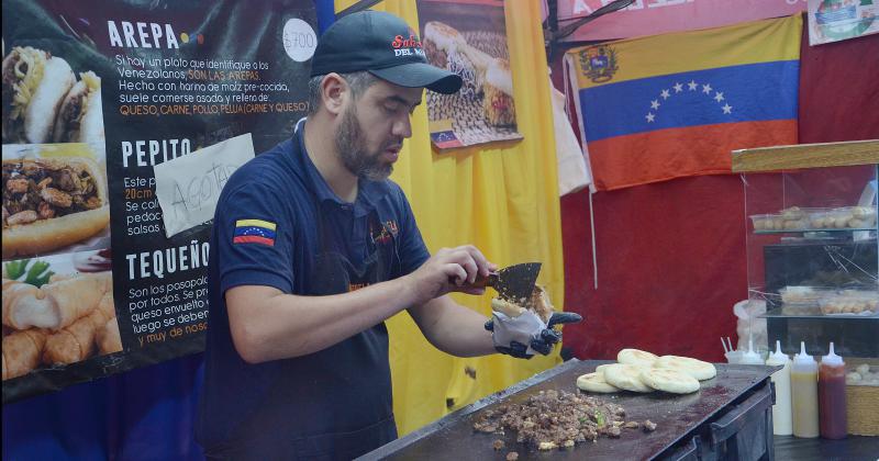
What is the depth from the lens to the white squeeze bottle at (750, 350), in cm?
385.4
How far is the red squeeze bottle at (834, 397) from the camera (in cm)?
356.8
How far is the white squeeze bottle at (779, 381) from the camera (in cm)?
367.6
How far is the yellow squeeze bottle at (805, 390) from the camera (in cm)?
361.5
